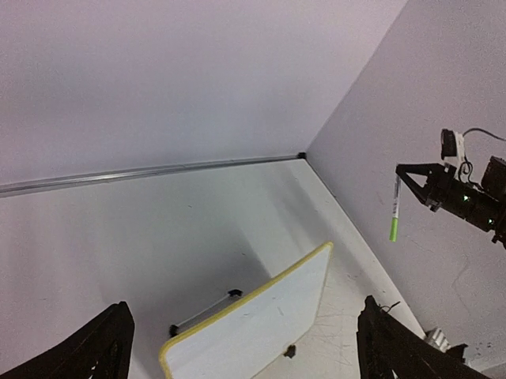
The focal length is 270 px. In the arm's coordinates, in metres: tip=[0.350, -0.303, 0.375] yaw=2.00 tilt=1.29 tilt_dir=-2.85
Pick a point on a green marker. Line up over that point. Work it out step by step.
Green marker: pixel (394, 225)
Where the gripper would land: (164, 368)
Gap right in the image ≈ 0.347 m
Gap up in the image ≈ 0.234 m
Image right, in the arm's axes = (cos(yaw), sin(yaw)) = (cos(2.00), sin(2.00)) = (-0.416, 0.909)
Image up, in the arm's axes = (-sin(yaw), cos(yaw)) = (-0.909, -0.416)
Move = gap right * image right + gap up * image up = 0.347 * (-0.416, 0.909) + 0.234 * (-0.909, -0.416) = (-0.357, 0.218) m
Target = tip + move = (0.350, -0.303) + (-0.357, 0.218) = (-0.007, -0.085) m
Distance to move = sqrt((-0.357)^2 + 0.218^2) = 0.418 m
Lined up to begin with (within 0.02 m)? 0.418 >= 0.02, so no
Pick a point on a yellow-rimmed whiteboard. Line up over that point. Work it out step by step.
Yellow-rimmed whiteboard: pixel (238, 341)
Where the gripper would land: (164, 368)
Gap right in the image ≈ 0.093 m
Gap up in the image ≈ 0.050 m
Image right, in the arm's axes = (cos(yaw), sin(yaw)) = (cos(2.00), sin(2.00)) = (-0.416, 0.909)
Image up, in the arm's axes = (-sin(yaw), cos(yaw)) = (-0.909, -0.416)
Move = gap right * image right + gap up * image up = 0.093 * (-0.416, 0.909) + 0.050 * (-0.909, -0.416) = (-0.084, 0.064) m
Target = tip + move = (0.350, -0.303) + (-0.084, 0.064) = (0.266, -0.239) m
Distance to move = sqrt((-0.084)^2 + 0.064^2) = 0.106 m
Lined up to begin with (within 0.02 m)? 0.106 >= 0.02, so no
